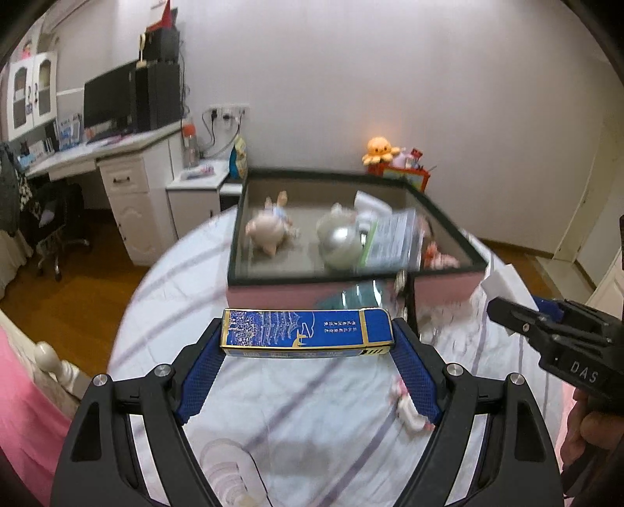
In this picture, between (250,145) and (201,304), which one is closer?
(201,304)

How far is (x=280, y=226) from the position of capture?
0.906 feet

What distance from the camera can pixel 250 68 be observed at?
39.16 inches

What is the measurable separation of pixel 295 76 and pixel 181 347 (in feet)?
4.487

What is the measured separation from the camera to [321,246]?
0.878ft

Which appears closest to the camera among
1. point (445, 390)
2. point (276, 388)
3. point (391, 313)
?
point (445, 390)

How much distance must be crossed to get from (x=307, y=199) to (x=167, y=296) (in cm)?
26.1

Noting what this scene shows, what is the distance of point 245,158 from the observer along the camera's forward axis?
1.247m

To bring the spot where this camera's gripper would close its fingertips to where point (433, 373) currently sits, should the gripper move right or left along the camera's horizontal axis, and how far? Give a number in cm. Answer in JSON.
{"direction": "right", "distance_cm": 4.5}

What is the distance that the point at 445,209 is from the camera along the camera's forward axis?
1.543 meters

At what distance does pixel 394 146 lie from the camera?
1290 mm

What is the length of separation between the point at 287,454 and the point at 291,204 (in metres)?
0.337

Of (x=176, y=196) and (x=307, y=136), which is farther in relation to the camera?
(x=307, y=136)

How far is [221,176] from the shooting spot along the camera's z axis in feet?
3.782

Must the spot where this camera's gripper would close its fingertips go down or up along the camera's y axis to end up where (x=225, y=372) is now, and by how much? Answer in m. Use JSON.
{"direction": "down", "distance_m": 0.057}

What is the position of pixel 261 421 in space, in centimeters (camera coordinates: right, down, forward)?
(-3.2, 11.8, 14.1)

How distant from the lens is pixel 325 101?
113.6cm

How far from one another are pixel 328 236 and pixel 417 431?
0.211m

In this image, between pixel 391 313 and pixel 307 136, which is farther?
pixel 307 136

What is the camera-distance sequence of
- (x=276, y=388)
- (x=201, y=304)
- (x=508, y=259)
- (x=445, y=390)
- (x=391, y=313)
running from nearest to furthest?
(x=445, y=390), (x=276, y=388), (x=391, y=313), (x=201, y=304), (x=508, y=259)

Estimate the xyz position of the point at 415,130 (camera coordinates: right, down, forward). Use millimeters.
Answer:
(669, -767, 1214)

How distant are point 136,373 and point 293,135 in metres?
1.375

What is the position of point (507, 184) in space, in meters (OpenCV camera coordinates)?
(1.618, -0.578, 1.361)

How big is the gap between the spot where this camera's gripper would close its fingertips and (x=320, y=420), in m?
0.088

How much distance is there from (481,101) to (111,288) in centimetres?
257.0

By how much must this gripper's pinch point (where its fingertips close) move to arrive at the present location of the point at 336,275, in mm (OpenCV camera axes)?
(25, -20, 59)

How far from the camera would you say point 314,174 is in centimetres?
36.8
